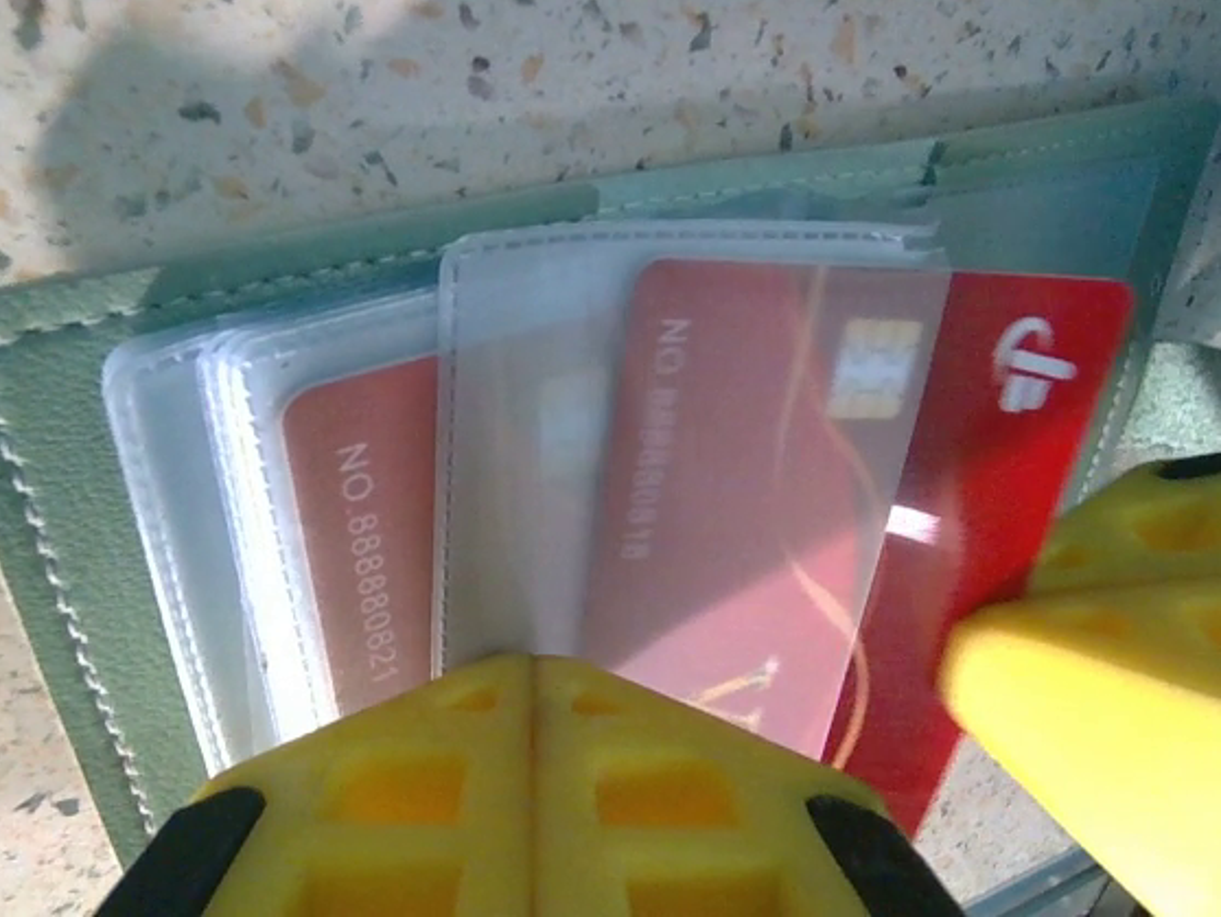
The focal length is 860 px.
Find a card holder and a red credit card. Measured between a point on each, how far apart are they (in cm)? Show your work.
Card holder: at (18, 353), depth ≈ 6.7 cm
Red credit card: at (357, 434), depth ≈ 7.5 cm
Gap in the image plane ≈ 2.6 cm
Depth gap = 7.5 - 6.7 = 0.8 cm
Distance = √(gap in the image plane² + depth gap²) = √(2.6² + 0.8²) = 2.7 cm
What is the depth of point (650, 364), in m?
0.084
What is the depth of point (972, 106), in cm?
10.6
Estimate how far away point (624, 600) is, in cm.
9.5
